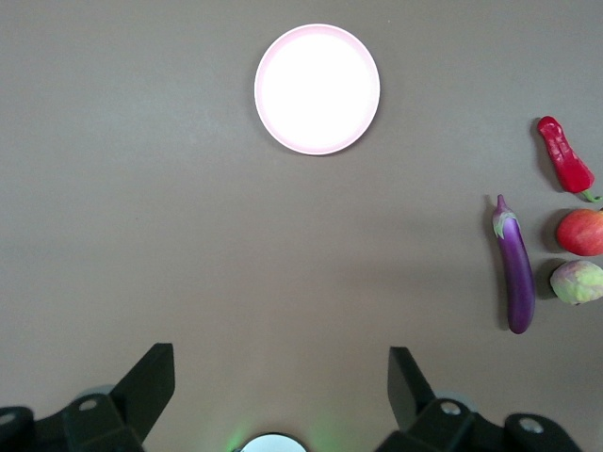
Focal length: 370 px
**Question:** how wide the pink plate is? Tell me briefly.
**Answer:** Probably around 19.6 centimeters.

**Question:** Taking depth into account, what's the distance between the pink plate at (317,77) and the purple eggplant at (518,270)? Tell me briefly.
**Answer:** Just about 45.9 centimeters.

